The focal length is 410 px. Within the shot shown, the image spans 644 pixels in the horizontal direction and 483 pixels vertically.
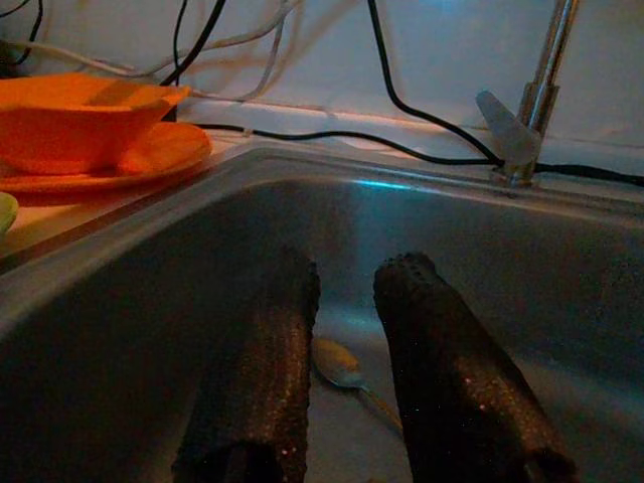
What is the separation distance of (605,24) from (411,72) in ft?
0.590

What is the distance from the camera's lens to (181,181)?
0.340 meters

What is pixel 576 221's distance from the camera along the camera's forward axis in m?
0.341

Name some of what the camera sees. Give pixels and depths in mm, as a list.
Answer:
- spoon [336,364]: 399 mm

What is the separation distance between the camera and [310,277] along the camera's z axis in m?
0.090

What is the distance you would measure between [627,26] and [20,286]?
1.674ft

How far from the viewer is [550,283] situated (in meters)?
0.361

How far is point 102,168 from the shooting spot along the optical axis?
339mm

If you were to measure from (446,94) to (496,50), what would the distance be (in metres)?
0.062

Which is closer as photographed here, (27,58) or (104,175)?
(104,175)

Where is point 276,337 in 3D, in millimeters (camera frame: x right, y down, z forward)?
(-8, 17, 66)

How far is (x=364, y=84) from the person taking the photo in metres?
0.460

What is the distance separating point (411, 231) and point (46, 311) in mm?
300

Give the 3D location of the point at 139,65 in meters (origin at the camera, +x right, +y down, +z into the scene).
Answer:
(-0.241, -0.220, 0.520)

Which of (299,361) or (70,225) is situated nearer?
(299,361)

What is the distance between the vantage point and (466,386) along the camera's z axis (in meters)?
0.060

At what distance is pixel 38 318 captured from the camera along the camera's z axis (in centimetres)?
18.5

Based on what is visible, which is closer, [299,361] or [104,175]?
[299,361]
